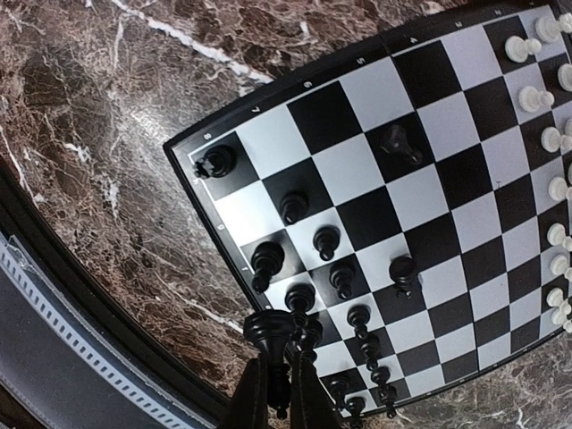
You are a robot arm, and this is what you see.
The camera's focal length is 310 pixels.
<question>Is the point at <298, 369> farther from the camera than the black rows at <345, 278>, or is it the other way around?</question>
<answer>the black rows at <345, 278></answer>
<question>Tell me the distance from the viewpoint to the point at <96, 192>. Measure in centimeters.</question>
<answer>about 20.9 centimeters</answer>
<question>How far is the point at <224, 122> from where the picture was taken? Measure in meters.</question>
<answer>about 0.165 meters</answer>
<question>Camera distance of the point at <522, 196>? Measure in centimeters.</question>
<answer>about 15.3 centimeters</answer>
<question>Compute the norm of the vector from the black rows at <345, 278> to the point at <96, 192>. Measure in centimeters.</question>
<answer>about 19.1 centimeters</answer>
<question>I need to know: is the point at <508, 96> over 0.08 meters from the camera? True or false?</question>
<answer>true</answer>
